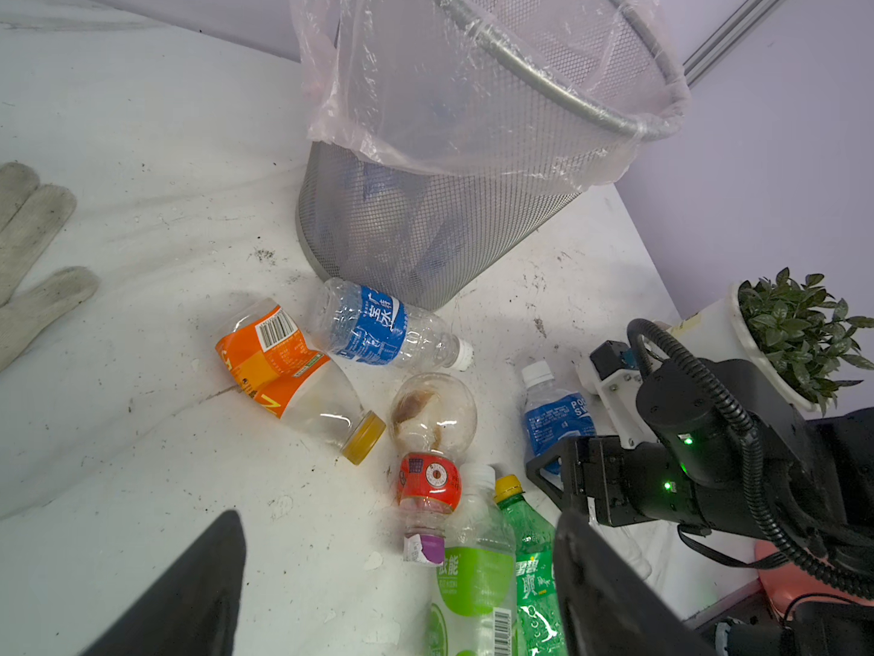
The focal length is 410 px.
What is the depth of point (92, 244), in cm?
34.6
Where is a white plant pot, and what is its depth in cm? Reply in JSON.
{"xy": [714, 333], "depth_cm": 51.4}
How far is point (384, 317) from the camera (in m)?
0.356
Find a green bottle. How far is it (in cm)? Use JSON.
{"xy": [541, 627], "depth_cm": 32.0}
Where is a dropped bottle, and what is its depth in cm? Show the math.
Location: (364, 325)
Endpoints: (382, 364), (401, 302)
Size in the image = sqrt((401 - 382)^2 + (364 - 302)^2) = 65 px
Real size ≈ 5.5 cm
Depth = focal length * real size / size in the image = 410 * 5.5 / 65 = 34.7 cm
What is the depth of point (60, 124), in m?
0.381
